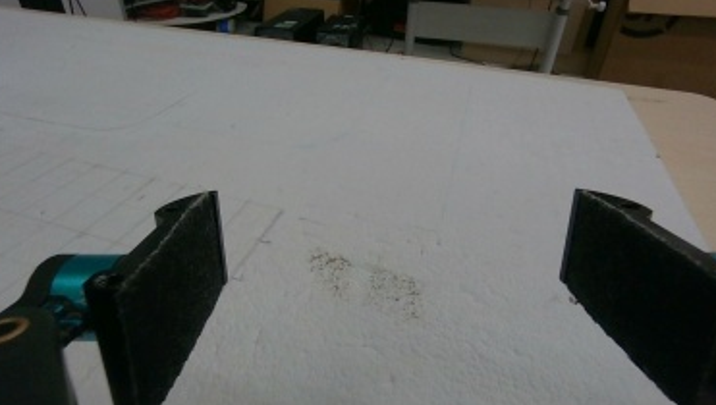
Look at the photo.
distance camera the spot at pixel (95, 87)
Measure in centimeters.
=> Approximately 32.5 cm.
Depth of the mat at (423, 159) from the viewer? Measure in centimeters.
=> Approximately 25.2 cm.
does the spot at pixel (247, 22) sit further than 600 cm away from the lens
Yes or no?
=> No.
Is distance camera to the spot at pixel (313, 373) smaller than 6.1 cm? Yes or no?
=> No.
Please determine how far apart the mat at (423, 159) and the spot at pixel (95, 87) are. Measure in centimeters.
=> Approximately 26.6 cm.
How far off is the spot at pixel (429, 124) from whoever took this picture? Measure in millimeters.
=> Approximately 290 mm.
